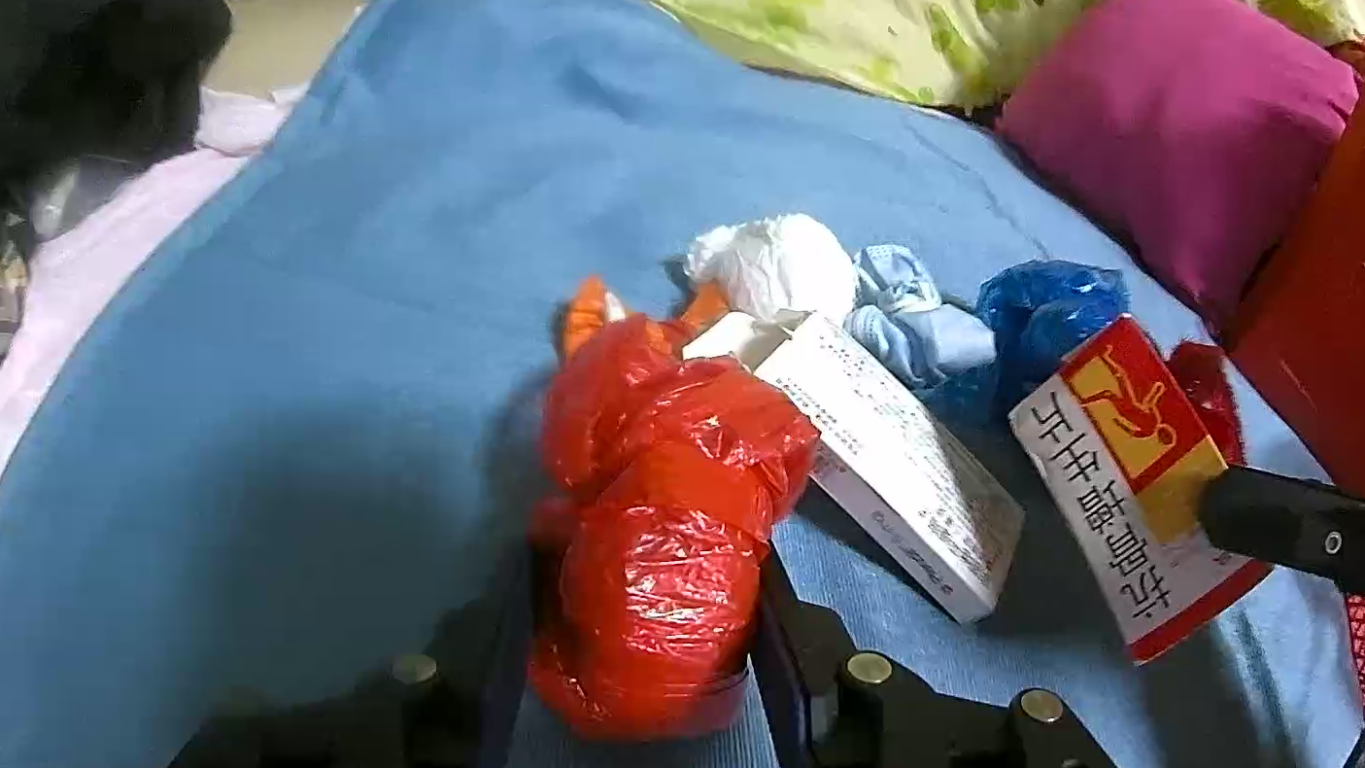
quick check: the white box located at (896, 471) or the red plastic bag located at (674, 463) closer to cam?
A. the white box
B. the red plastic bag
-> B
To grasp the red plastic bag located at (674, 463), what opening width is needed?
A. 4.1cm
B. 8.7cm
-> A
